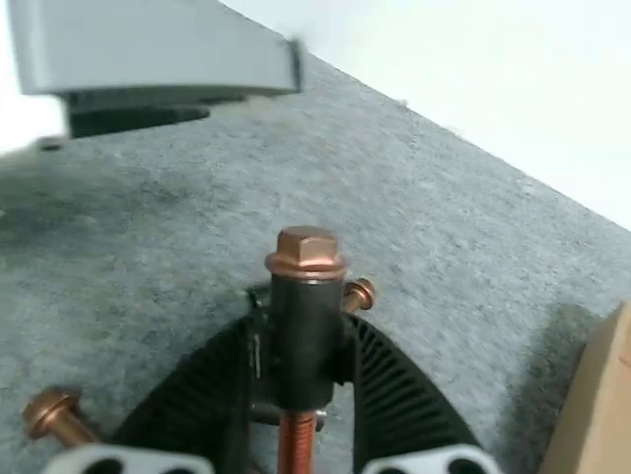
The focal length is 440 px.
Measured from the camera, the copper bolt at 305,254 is 0.107m away.
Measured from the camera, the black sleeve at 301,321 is 0.108m away.
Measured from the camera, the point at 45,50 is 0.082m away.
